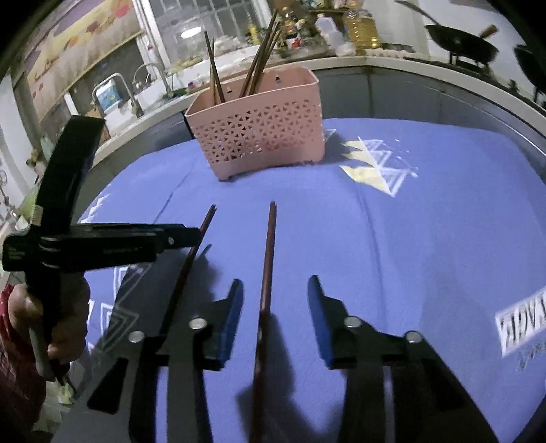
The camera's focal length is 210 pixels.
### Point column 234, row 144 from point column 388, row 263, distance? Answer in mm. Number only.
213

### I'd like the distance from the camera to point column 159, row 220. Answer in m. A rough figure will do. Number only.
0.26

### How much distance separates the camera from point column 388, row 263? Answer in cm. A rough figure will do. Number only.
15

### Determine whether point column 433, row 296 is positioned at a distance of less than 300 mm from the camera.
yes

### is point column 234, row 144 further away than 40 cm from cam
no

